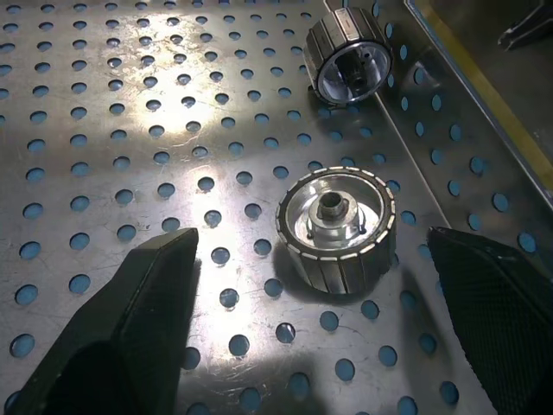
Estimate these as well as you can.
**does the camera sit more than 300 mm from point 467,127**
No

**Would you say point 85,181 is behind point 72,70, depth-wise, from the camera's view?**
No

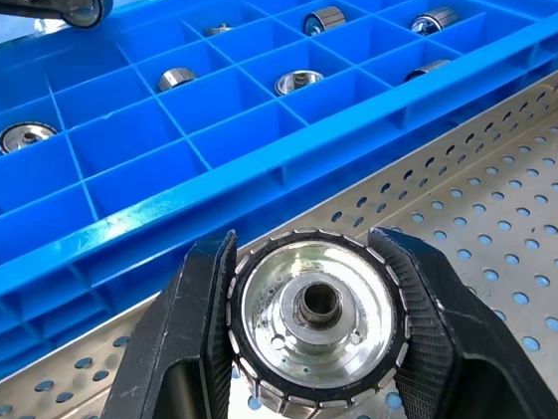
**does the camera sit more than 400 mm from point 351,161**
No

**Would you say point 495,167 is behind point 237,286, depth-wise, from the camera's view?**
Yes

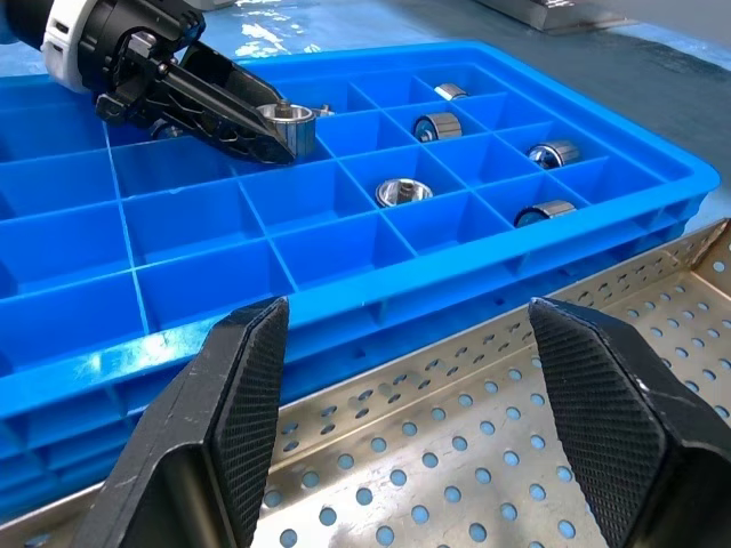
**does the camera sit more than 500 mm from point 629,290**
No

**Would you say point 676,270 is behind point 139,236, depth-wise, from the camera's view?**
Yes

